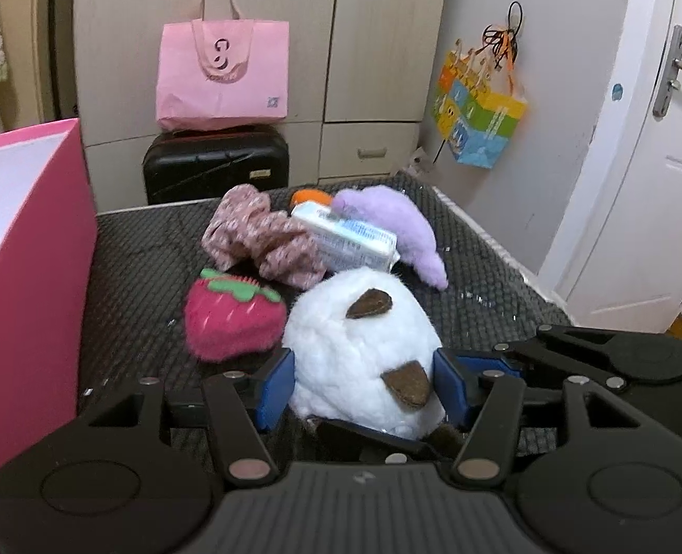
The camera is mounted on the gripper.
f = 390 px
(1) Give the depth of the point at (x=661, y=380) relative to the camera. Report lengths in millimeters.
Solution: Roughly 105 millimeters.
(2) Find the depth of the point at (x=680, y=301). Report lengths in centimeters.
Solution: About 106.5 centimeters from the camera.
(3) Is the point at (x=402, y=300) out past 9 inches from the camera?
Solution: No
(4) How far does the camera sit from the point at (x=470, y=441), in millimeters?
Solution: Roughly 72 millimeters from the viewpoint.
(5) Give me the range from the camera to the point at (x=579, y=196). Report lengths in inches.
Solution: Somewhere near 26.6 inches.
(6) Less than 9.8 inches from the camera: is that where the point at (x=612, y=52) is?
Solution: No
